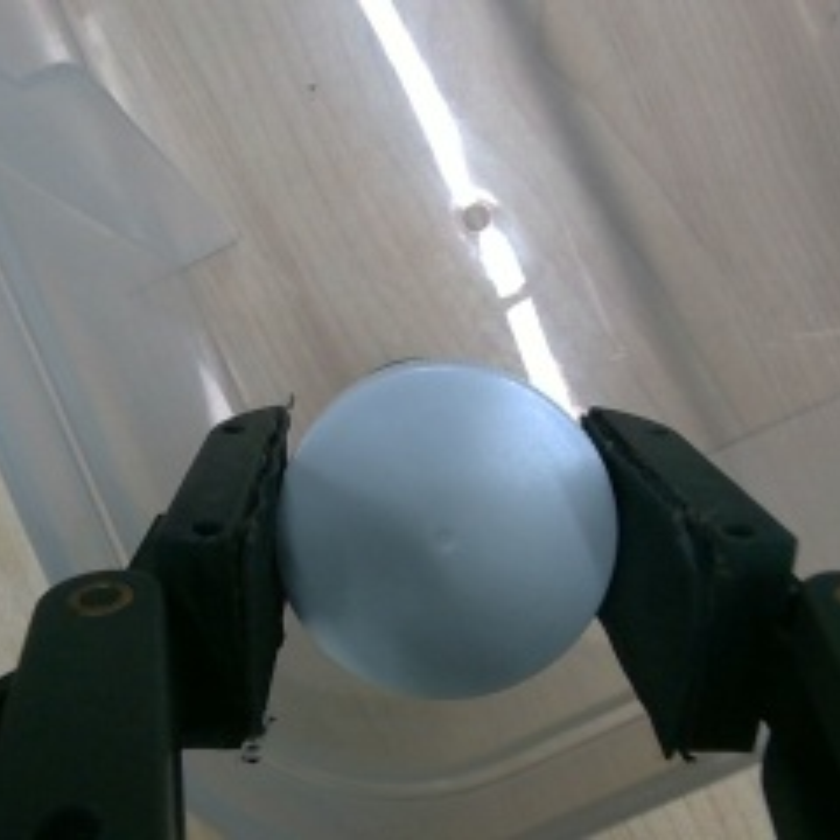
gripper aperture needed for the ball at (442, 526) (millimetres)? 38
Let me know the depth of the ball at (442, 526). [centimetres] 8.2
